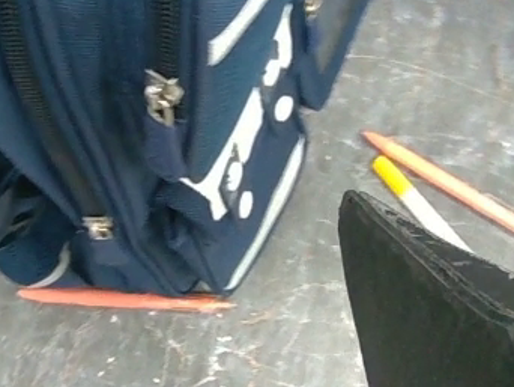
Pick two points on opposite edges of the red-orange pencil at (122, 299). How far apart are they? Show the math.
True size ≈ 14.6 cm
Edge pixels: (18, 293), (231, 306)
Size in pixels = √((231 − 18)² + (306 − 293)²) = 213 px
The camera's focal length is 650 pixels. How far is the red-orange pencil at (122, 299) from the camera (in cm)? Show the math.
Depth = focal length × true size ÷ size in pixels = 650 × 14.6 ÷ 213 = 44.6 cm
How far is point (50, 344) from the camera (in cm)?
43.4
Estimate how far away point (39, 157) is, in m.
0.204
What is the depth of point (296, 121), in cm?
40.3
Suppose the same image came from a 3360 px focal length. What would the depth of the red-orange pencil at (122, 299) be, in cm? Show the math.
Depth = focal length × true size ÷ size in pixels = 3360 × 14.6 ÷ 213 = 230.3 cm
